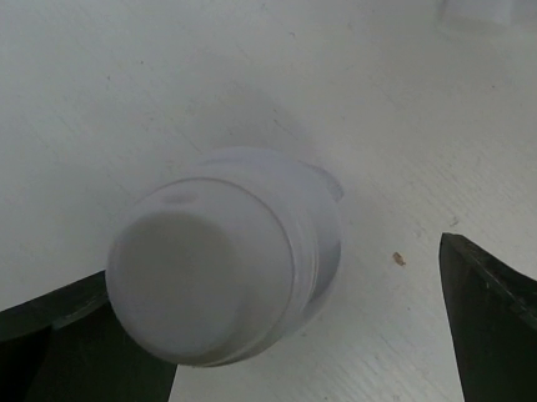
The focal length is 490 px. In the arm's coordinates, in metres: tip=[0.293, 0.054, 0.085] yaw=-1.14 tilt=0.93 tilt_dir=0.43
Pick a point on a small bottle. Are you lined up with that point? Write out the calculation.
Small bottle: pixel (224, 260)
Where the gripper would land, going straight down: (324, 233)
Error right in the picture ≈ -0.013 m
Error up in the picture ≈ 0.002 m
Picture right, in the arm's axes = (cos(yaw), sin(yaw)) = (cos(-1.14), sin(-1.14)) = (0.418, -0.909)
Picture up, in the arm's axes = (-sin(yaw), cos(yaw)) = (0.909, 0.418)
Move = error right × picture right + error up × picture up = -0.013 × (0.418, -0.909) + 0.002 × (0.909, 0.418) = (-0.004, 0.013) m
New position = tip + move = (0.293, 0.054) + (-0.004, 0.013) = (0.289, 0.067) m
Distance to move = √((-0.004)² + 0.013²) = 0.014 m
Lined up (within 0.02 m)? 0.014 < 0.02, so yes
